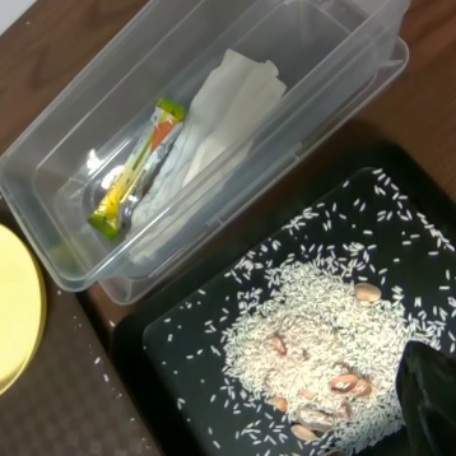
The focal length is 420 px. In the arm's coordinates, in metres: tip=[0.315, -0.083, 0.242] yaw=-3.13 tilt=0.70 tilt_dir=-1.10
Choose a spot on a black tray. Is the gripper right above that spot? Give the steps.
Black tray: at (162, 377)
Where the gripper would land: (300, 326)
Gap right in the picture ~ -0.118 m
Gap up in the picture ~ -0.047 m
Picture right, in the arm's axes = (cos(yaw), sin(yaw)) = (cos(-3.13), sin(-3.13)) = (-1.000, -0.012)
Picture up, in the arm's axes = (-sin(yaw), cos(yaw)) = (0.012, -1.000)
Move = gap right * picture right + gap up * picture up = -0.118 * (-1.000, -0.012) + (-0.047) * (0.012, -1.000) = (0.117, 0.048) m
New position = tip + move = (0.315, -0.083) + (0.117, 0.048) = (0.432, -0.035) m
Distance to move = sqrt(0.117**2 + 0.048**2) = 0.126 m
Lined up (within 0.02 m)? 0.126 >= 0.02, so no
